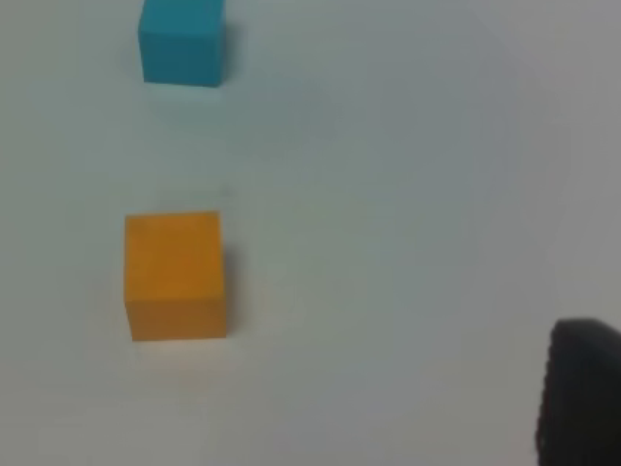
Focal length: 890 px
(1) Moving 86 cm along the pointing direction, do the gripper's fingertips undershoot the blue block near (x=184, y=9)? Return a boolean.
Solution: False
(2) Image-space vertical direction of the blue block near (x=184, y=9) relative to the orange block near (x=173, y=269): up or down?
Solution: Up
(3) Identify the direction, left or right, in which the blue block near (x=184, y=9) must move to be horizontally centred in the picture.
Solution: Right
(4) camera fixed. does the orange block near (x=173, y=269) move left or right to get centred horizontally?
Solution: Right
